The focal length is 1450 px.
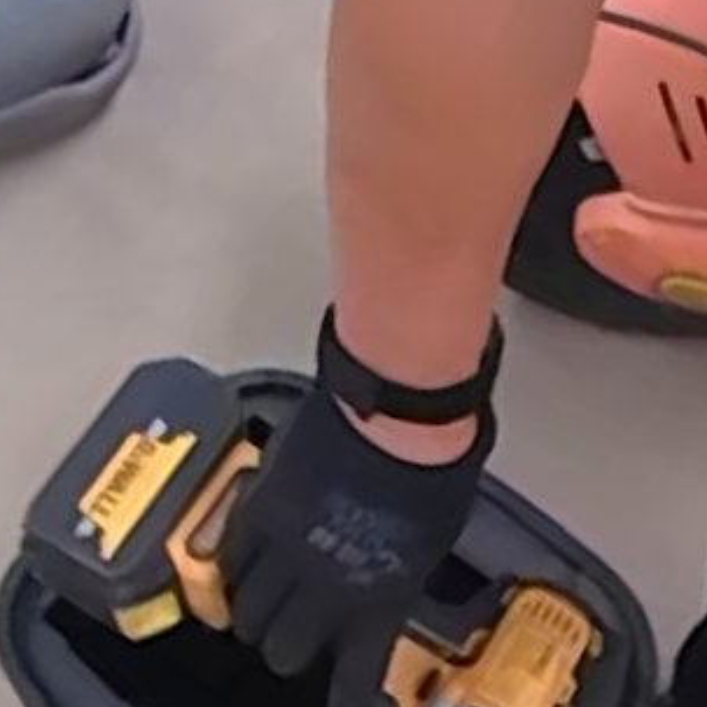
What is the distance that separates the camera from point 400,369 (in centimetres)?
52.7

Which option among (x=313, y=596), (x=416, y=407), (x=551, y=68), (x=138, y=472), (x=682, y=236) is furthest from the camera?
(x=682, y=236)

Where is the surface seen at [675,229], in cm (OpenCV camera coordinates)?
(20.7, -8.1, 95.2)

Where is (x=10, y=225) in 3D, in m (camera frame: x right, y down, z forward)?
(-0.297, -0.111, 1.236)

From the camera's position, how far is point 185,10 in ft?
4.234

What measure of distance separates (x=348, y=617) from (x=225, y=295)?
605 millimetres

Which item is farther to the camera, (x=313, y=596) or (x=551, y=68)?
(x=313, y=596)

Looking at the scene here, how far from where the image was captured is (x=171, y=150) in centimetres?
126.4

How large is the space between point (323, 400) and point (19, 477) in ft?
2.106

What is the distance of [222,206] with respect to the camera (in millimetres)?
1271

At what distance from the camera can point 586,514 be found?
1.158 m

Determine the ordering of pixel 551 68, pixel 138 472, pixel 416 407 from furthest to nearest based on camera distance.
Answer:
pixel 138 472 > pixel 416 407 > pixel 551 68

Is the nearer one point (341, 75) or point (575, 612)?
point (341, 75)

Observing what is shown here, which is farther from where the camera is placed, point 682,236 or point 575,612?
point 682,236

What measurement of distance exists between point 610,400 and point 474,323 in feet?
2.220

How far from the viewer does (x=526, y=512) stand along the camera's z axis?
73.0 centimetres

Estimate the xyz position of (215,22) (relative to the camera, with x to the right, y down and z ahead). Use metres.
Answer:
(-0.126, -0.305, 1.309)

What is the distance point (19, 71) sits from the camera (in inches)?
48.55

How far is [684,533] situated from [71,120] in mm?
618

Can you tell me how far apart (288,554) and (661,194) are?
16.91 inches

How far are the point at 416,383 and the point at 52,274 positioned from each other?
2.501ft

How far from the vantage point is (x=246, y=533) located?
2.049 feet

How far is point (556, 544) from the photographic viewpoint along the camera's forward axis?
28.82 inches
